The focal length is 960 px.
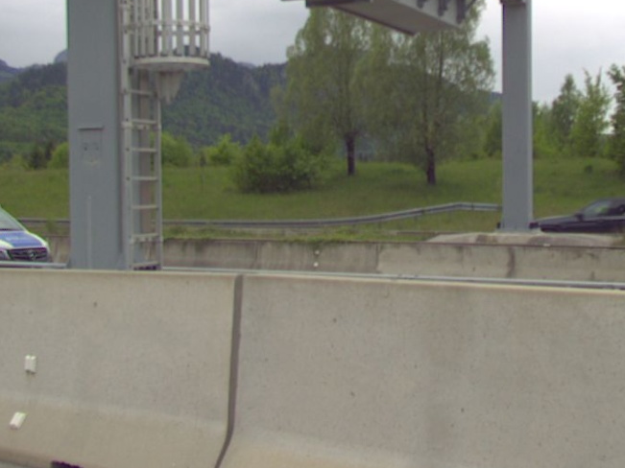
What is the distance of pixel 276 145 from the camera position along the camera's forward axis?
59666mm

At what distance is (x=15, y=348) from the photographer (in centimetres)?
617

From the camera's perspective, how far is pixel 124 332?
556 centimetres

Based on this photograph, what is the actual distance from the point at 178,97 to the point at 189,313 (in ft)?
15.9

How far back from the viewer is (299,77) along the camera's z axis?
189 feet

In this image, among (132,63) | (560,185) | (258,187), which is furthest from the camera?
(258,187)

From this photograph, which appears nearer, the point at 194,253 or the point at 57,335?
the point at 57,335

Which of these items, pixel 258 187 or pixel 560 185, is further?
pixel 258 187

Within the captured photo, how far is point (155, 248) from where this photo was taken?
31.9 feet

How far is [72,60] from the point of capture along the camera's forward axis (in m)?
9.63

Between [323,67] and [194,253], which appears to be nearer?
[194,253]

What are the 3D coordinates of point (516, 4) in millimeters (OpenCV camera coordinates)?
(4824, -5294, 22375)

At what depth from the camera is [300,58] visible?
58.8 m

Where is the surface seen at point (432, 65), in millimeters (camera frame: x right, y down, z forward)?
(6231, -8468, 49204)

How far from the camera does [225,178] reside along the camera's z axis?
63376mm

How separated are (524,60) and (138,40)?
15.0 meters

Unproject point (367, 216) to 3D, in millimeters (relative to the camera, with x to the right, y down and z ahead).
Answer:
(2723, -886, 47436)

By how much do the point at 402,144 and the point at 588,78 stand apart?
740 inches

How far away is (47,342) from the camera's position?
6.00m

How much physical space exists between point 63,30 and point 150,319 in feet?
16.1

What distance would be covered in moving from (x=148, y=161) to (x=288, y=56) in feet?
166

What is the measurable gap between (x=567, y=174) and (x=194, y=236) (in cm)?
3198

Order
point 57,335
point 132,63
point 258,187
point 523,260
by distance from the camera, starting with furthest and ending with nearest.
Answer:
point 258,187 > point 523,260 > point 132,63 > point 57,335
